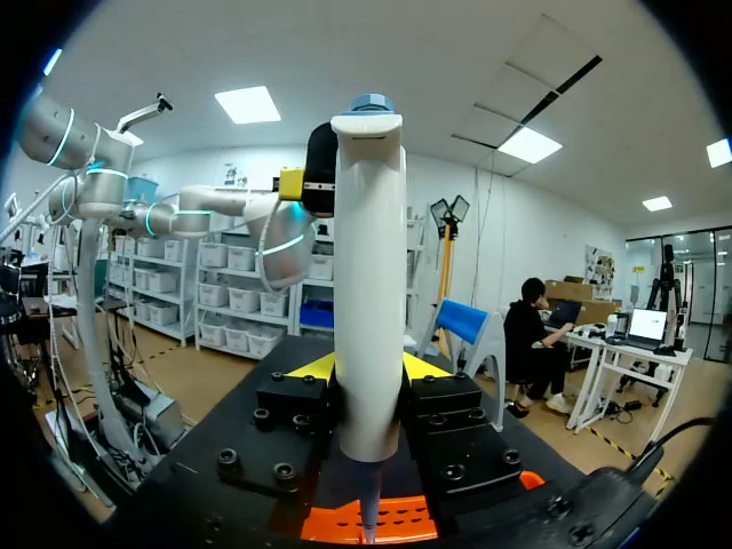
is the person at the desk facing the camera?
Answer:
No, they're turned side-on toward the laptop.
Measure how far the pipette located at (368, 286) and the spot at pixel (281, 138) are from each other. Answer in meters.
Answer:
~3.24 m
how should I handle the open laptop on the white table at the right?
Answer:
lift it by the base, not the screen
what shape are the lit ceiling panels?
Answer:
flat rectangles
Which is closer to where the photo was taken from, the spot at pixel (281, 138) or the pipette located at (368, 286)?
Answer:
the pipette located at (368, 286)
